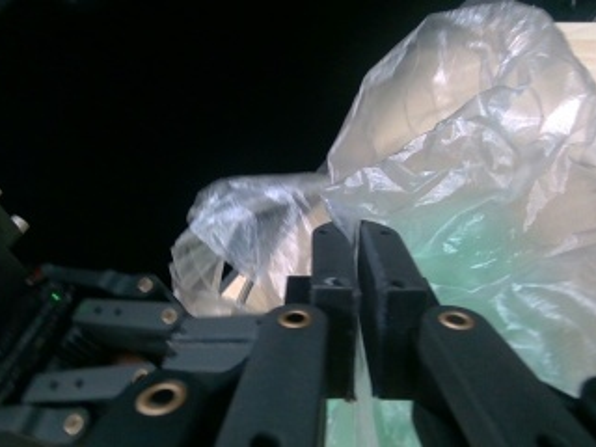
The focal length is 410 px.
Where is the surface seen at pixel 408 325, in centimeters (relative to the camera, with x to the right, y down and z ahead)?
(2.0, 1.9, 7.4)

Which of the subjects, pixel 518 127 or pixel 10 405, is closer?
pixel 10 405

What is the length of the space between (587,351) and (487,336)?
167mm

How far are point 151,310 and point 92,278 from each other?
1.43 inches

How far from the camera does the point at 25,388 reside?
0.14 m

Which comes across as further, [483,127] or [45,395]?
[483,127]

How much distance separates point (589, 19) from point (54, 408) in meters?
1.58

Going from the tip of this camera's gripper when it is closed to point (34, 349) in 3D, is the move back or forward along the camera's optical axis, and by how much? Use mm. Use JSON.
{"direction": "forward", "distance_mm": 37}

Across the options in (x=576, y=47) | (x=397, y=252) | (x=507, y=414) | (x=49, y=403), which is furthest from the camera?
(x=576, y=47)

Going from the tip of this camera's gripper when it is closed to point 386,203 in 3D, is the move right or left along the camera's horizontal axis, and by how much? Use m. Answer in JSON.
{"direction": "right", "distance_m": 0.029}

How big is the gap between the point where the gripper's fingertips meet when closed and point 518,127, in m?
0.14

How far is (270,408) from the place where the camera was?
0.05 meters

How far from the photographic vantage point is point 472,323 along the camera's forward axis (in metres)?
0.07

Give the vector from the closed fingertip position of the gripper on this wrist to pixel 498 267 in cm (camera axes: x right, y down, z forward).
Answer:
(8.7, 1.5, 8.6)

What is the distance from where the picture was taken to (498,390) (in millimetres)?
52

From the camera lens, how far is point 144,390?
0.06 meters

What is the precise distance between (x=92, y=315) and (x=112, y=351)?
0.058 ft

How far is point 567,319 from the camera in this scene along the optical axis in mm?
190

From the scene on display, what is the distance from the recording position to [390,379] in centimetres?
7.6

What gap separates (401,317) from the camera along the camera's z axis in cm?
7.3

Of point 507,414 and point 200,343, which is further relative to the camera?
point 200,343

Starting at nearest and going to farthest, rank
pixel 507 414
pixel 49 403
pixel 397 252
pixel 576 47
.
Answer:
pixel 507 414, pixel 397 252, pixel 49 403, pixel 576 47

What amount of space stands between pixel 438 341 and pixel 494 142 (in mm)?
159

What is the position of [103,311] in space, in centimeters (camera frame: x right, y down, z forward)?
(-7.5, 3.4, 15.8)

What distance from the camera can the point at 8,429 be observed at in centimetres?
12.6

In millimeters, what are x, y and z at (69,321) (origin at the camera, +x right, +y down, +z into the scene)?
(-90, 38, 161)

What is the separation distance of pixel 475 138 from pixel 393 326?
0.491ft
